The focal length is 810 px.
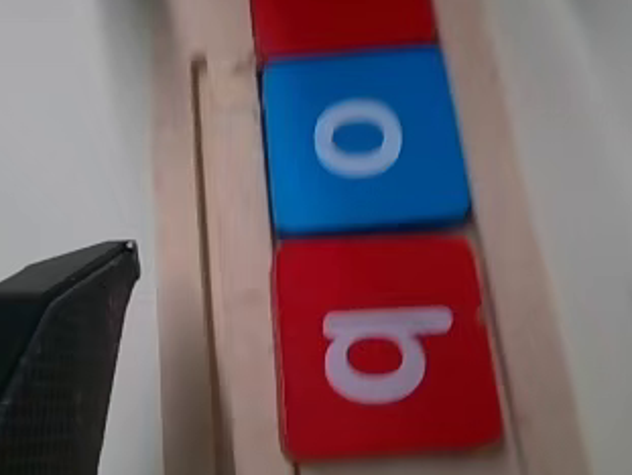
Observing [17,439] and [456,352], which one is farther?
[456,352]

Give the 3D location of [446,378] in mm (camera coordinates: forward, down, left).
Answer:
(104, 18, -17)

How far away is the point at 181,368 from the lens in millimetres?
113

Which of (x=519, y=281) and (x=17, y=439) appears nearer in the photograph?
(x=17, y=439)

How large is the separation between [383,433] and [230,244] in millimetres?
35

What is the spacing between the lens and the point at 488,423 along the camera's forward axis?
0.335 feet

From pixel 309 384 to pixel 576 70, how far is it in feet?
0.229

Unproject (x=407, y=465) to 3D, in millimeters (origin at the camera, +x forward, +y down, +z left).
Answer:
(105, 29, -12)

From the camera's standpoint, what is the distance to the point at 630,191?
12.4 cm

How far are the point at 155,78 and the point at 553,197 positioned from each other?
66 mm

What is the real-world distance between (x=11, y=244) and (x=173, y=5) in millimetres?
47

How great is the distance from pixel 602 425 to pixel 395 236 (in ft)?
0.127

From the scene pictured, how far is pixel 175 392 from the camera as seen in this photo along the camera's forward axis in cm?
11.3

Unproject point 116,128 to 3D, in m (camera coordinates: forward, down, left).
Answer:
(0.129, -0.018, 0.032)

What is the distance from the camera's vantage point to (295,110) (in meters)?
0.117

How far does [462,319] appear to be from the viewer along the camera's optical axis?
106 millimetres

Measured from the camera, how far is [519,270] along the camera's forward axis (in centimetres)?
11.4

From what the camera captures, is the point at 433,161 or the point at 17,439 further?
the point at 433,161

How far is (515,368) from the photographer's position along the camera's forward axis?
109 mm

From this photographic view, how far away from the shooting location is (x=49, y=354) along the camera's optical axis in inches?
2.89

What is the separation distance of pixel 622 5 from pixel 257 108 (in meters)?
0.067
